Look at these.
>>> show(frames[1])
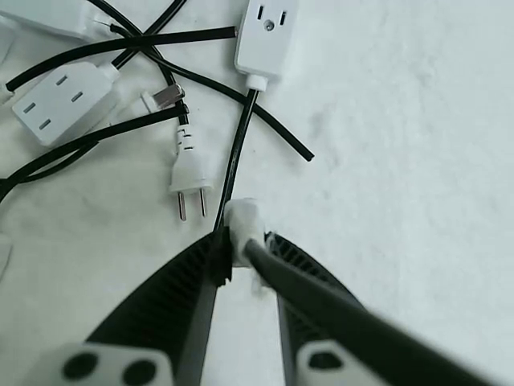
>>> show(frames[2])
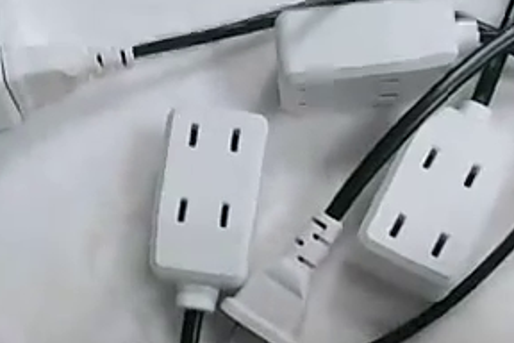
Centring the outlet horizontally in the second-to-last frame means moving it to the right.
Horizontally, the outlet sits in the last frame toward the right.
